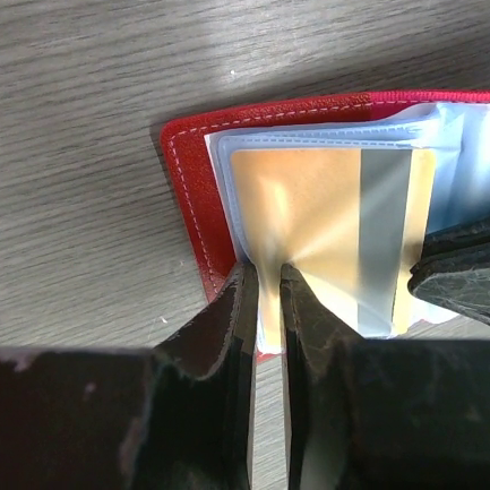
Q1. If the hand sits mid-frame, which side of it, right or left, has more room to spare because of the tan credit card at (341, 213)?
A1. Left.

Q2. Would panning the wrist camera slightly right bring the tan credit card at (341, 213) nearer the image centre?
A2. Yes.

